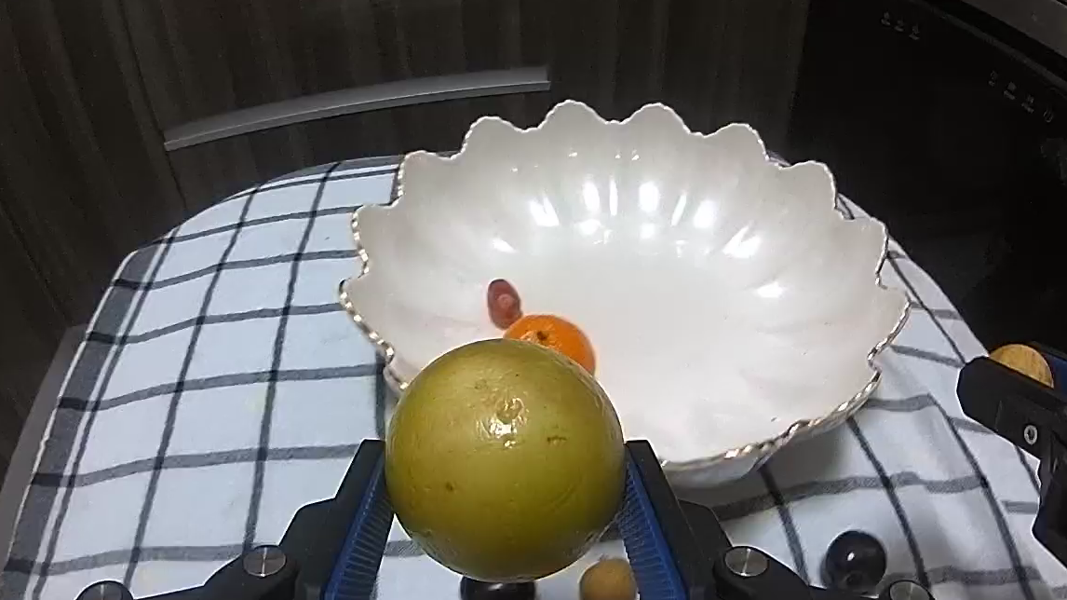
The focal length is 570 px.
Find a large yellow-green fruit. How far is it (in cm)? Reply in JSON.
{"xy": [506, 459], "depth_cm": 8.9}
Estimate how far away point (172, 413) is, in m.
0.278
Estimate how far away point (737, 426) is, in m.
0.247
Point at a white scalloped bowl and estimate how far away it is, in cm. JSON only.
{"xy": [697, 234], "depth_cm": 35.6}
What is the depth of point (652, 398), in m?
0.271
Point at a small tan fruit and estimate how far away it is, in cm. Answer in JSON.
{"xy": [609, 590], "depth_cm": 19.2}
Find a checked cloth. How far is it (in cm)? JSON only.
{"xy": [185, 402], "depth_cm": 28.5}
